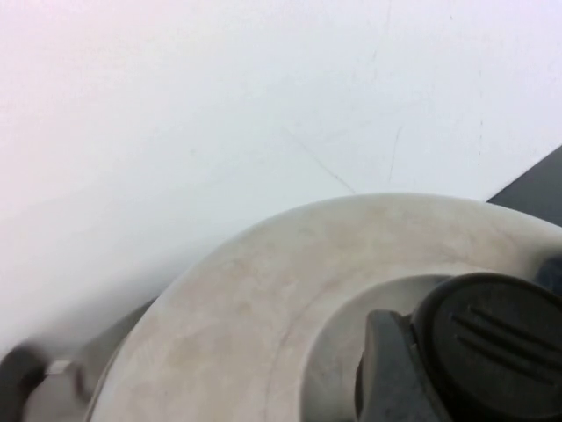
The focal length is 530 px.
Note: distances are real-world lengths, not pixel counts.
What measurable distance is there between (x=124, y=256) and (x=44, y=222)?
0.149 feet

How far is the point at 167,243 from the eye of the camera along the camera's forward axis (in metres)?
0.292

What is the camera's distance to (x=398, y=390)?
8.0cm

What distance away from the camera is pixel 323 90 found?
0.317 m

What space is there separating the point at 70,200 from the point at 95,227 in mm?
20

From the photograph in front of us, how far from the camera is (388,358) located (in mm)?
90

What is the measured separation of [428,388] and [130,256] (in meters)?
0.225

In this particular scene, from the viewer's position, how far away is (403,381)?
0.082 meters

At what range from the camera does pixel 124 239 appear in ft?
0.906

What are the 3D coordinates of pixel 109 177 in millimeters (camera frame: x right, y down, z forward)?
(-81, -20, 256)

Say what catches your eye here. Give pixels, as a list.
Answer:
- lid (264, 300)

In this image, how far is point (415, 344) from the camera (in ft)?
0.315

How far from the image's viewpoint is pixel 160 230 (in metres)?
0.286

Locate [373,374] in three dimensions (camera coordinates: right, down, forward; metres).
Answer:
(0.015, 0.025, 0.085)
